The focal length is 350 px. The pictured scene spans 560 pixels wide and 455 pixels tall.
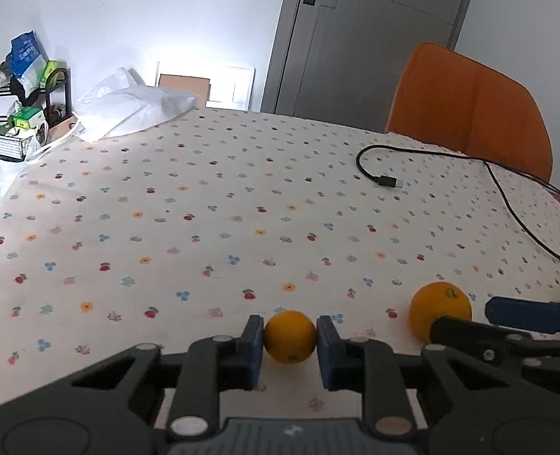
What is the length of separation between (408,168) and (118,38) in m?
1.539

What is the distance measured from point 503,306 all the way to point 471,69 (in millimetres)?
698

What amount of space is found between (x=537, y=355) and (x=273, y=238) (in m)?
0.179

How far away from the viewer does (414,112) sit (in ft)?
1.996

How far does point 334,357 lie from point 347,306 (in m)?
0.107

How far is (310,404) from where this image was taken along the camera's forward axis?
149mm

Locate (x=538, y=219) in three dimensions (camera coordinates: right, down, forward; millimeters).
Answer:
(353, -15, 382)

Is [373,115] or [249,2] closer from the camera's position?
[249,2]

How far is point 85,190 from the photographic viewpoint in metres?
0.244

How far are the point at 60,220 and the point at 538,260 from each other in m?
0.440

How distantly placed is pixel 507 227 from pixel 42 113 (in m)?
1.640

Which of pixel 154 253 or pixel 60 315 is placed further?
pixel 154 253

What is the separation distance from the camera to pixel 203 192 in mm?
271

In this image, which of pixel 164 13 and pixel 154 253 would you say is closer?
pixel 154 253

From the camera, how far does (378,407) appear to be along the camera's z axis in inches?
2.50

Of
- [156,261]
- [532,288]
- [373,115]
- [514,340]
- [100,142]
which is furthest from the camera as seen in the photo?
[373,115]

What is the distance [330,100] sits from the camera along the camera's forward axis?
1.610 meters

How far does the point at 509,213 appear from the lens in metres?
0.363

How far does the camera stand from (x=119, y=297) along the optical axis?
176mm

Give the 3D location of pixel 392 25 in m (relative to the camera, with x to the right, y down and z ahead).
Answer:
(0.519, -0.963, 1.387)

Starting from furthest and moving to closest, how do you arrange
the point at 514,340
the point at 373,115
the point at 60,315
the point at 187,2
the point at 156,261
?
the point at 373,115 → the point at 187,2 → the point at 156,261 → the point at 60,315 → the point at 514,340

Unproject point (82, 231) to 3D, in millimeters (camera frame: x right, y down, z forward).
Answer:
(-133, 2, 209)

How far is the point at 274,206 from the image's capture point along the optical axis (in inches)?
10.75
